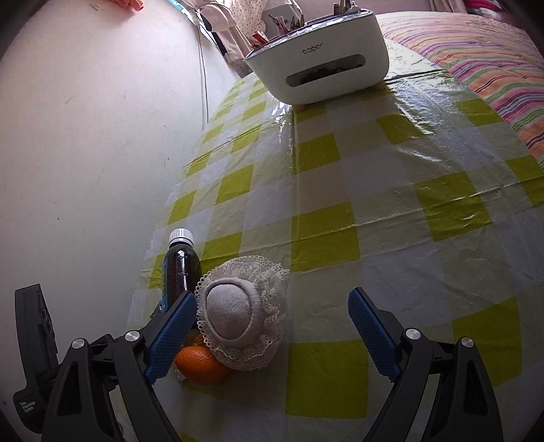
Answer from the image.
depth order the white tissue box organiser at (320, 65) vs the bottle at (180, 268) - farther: the white tissue box organiser
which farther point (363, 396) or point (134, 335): point (363, 396)
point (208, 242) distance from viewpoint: 24.5 cm
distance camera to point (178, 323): 8.8 cm
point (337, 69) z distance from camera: 22.9 cm
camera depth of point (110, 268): 41.9 cm
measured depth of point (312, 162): 22.8 cm
